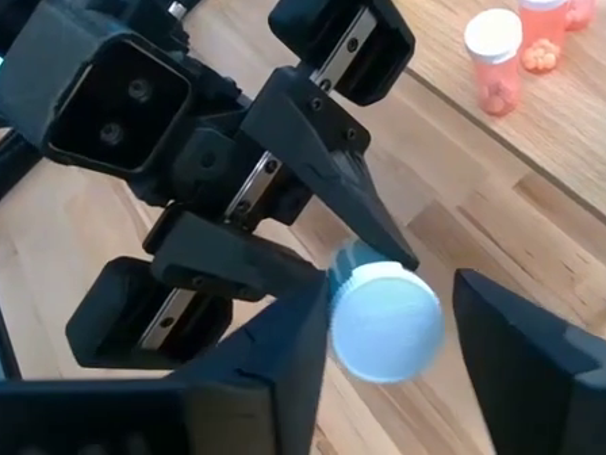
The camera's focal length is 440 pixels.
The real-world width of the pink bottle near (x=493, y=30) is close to 2.2 centimeters.
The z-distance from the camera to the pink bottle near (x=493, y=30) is 20.7 centimeters.
